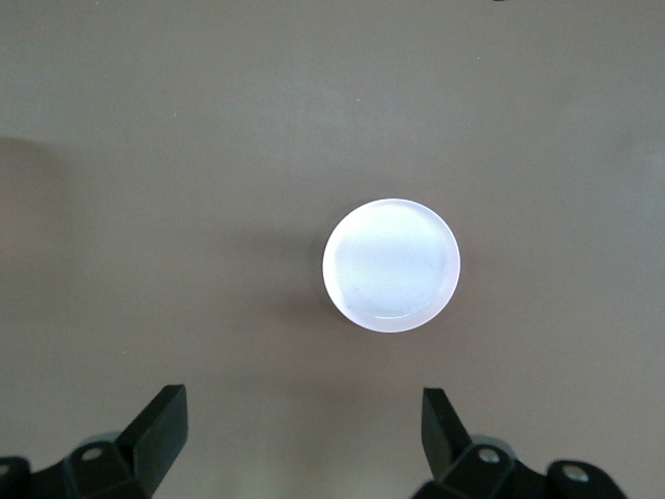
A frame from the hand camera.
**Question:** Find: distance between gripper tips and the empty pale pink plate at pixel (392, 266). Answer in millimeters.
**Answer:** 404

